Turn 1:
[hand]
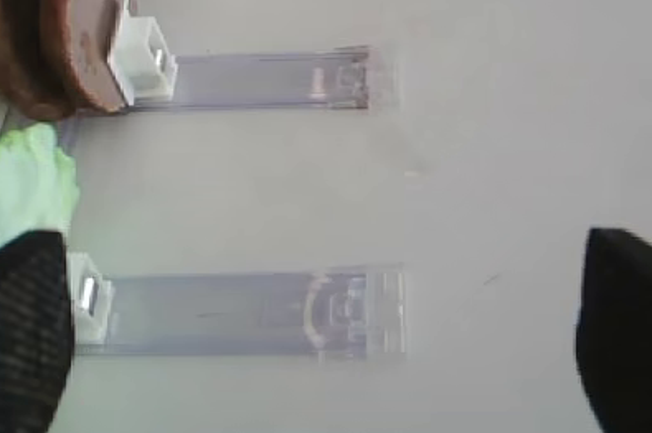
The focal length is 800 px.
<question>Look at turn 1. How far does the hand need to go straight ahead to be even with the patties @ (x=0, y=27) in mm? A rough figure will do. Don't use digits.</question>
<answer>Two hundred thirty-four millimetres</answer>
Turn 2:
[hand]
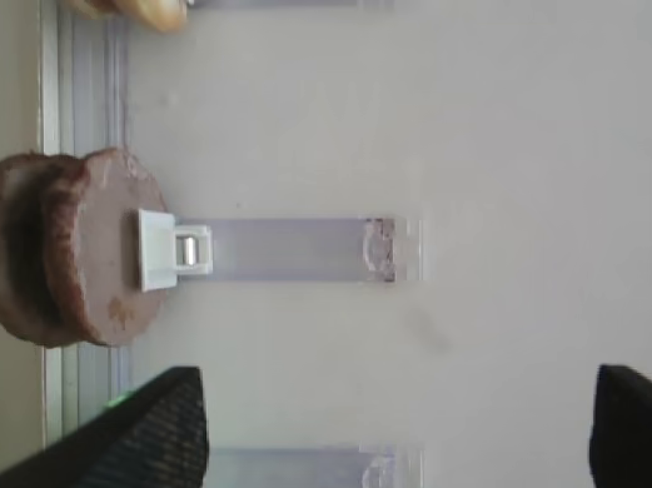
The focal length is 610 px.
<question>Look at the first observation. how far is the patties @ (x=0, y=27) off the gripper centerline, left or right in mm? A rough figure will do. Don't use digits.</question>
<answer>One hundred thirty-eight millimetres to the left</answer>
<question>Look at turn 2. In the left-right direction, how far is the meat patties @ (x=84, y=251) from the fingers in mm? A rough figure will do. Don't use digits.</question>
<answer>One hundred twenty-nine millimetres to the left</answer>
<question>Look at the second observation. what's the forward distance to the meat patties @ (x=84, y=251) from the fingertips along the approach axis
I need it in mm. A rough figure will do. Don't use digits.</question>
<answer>One hundred thirty-seven millimetres</answer>
